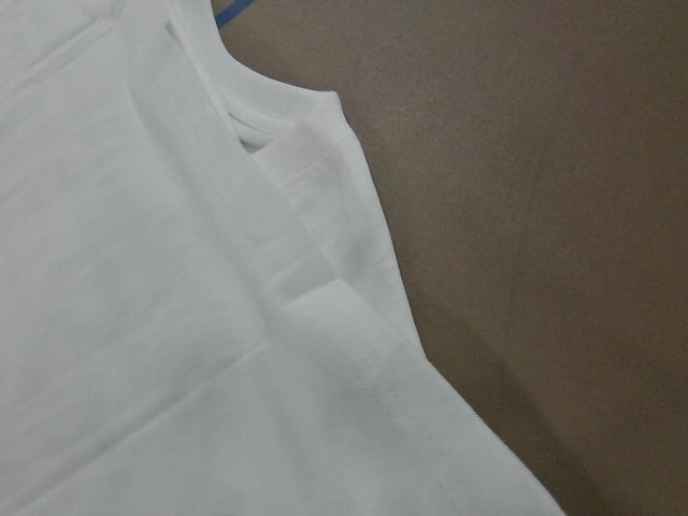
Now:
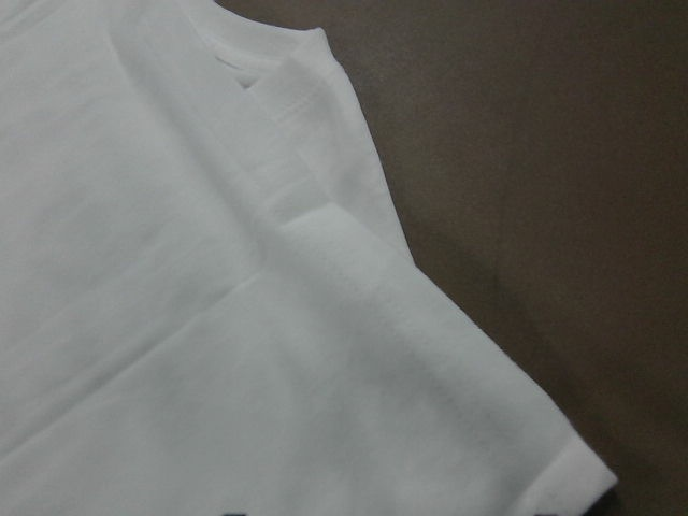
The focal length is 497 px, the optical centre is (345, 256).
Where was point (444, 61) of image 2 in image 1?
[457, 129]
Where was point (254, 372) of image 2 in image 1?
[256, 447]
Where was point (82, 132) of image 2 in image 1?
[99, 186]
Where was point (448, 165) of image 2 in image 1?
[458, 240]
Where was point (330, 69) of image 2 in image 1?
[342, 133]
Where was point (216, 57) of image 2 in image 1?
[230, 115]
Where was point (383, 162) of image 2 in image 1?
[392, 233]
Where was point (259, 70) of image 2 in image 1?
[272, 131]
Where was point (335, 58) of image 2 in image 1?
[348, 121]
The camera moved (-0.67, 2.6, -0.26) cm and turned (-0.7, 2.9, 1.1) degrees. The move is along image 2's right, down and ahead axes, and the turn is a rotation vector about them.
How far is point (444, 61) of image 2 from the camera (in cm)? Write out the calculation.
Match in image 1: (457, 129)
Lens distortion: small
Corrected for the turn = (457, 129) rotated by (0.7, -2.9, -1.1) degrees = (429, 122)
Disparity in y = 122 − 61 = 61 px
Pixels from centre = 122 − 256 = -134 px
Depth = (focal length × move down − pixels from centre × move ahead) ÷ disparity = (497 × 2.6 − (-134) × (-0.26)) ÷ 61 = (1292.2 − 34.84) ÷ 61 = 1257.36 ÷ 61 = 20.6 cm
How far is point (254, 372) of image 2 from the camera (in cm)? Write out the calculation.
Match in image 1: (256, 447)
Lens distortion: small
Corrected for the turn = (256, 447) rotated by (0.7, -2.9, -1.1) degrees = (234, 444)
Disparity in y = 444 − 372 = 72 px
Pixels from centre = 444 − 256 = 188 px
Depth = (focal length × move down − pixels from centre × move ahead) ÷ disparity = (497 × 2.6 − 188 × (-0.26)) ÷ 72 = (1292.2 − (-48.88)) ÷ 72 = 1341.08 ÷ 72 = 18.6 cm
